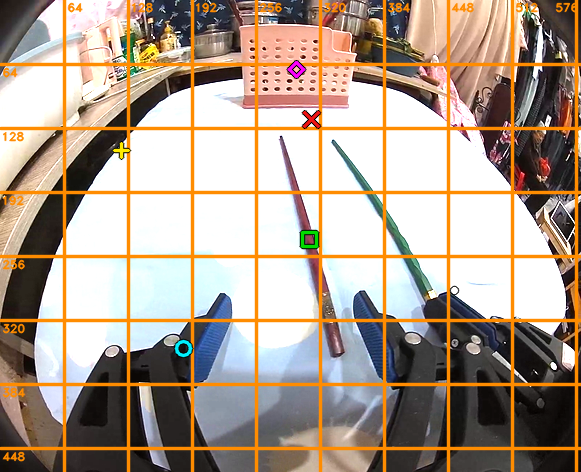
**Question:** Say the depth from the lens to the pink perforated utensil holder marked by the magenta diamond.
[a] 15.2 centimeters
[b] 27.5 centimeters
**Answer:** b

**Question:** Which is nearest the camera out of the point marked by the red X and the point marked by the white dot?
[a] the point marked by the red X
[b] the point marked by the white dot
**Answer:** b

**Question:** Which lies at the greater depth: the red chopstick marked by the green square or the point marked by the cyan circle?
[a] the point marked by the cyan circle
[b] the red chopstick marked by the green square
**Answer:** b

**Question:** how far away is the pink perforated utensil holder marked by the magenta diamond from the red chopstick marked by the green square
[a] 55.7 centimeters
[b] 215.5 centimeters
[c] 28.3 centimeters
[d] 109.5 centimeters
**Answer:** c

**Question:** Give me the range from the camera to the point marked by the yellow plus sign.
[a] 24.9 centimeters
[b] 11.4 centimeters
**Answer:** a

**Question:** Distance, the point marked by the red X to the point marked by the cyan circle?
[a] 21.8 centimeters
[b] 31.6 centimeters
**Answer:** b

